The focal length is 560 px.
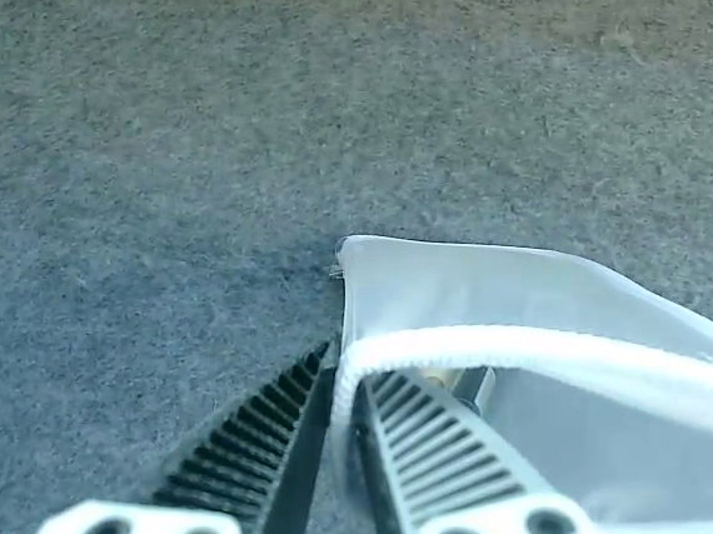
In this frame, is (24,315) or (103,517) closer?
(103,517)

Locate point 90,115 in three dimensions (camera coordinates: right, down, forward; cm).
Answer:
(-16.2, -9.2, 34.7)

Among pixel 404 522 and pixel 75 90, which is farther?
pixel 75 90

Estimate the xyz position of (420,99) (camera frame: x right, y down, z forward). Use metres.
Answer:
(0.040, -0.105, 0.354)

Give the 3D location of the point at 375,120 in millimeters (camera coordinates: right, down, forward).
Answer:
(12, -90, 346)

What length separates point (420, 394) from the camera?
113 mm

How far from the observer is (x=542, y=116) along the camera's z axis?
1.143 feet

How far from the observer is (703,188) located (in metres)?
0.326

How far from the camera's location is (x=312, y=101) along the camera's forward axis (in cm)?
35.2

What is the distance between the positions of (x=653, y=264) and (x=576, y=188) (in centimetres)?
5.9

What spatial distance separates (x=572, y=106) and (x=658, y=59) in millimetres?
74

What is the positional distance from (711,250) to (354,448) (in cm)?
27.5

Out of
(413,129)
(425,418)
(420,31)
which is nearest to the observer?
(425,418)

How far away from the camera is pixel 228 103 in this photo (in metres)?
0.351

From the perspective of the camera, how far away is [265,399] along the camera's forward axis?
0.113 metres

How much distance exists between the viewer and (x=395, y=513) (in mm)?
86

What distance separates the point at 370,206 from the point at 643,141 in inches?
6.72

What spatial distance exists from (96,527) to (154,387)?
0.685 feet

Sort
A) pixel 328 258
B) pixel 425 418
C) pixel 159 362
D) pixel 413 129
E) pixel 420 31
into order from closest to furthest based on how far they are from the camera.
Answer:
pixel 425 418 < pixel 159 362 < pixel 328 258 < pixel 413 129 < pixel 420 31

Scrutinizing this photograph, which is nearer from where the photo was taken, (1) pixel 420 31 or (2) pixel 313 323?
(2) pixel 313 323

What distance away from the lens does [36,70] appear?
0.363 metres

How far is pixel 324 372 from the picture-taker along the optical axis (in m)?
0.126

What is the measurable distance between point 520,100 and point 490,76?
0.026 m
